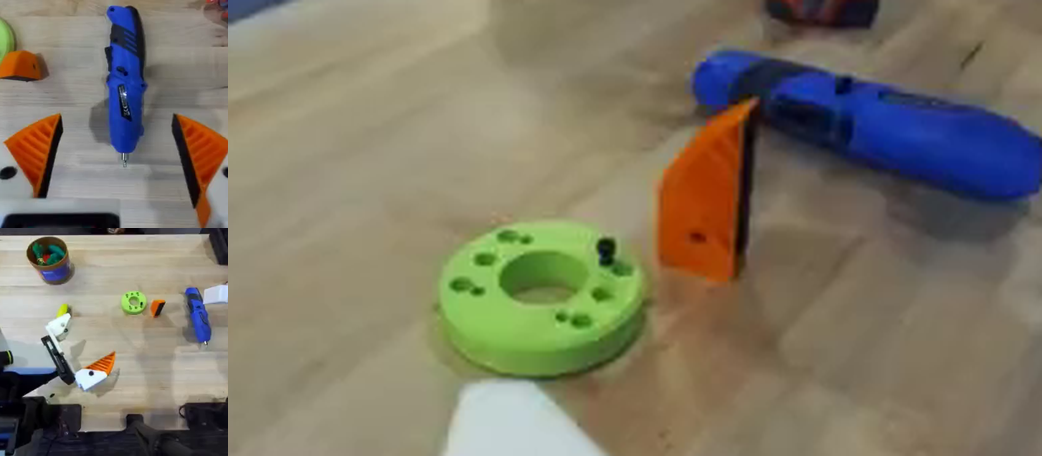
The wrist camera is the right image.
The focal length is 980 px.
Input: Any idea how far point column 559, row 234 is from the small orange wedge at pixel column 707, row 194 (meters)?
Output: Around 0.071 m.
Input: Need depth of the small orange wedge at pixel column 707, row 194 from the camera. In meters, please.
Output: Around 0.437 m.
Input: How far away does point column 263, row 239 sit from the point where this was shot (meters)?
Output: Around 0.483 m.
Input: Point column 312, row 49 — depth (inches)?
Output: Around 25.7 in.
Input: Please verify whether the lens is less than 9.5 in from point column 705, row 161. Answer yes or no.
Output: No.
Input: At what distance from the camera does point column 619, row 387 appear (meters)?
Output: Around 0.400 m.
